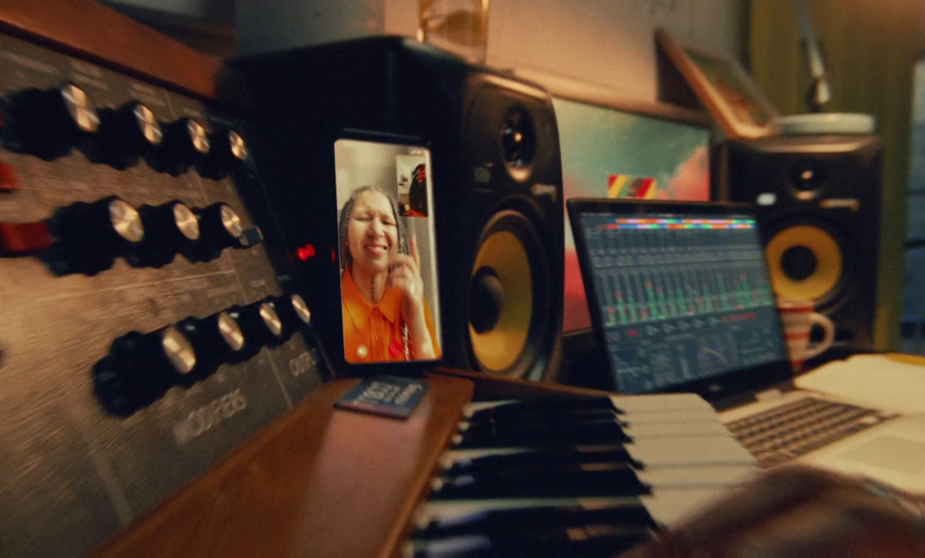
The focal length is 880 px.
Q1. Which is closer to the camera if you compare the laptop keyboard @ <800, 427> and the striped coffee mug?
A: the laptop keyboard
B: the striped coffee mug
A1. A

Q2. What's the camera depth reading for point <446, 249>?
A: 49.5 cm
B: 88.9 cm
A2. B

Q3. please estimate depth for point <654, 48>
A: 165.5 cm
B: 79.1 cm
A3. A

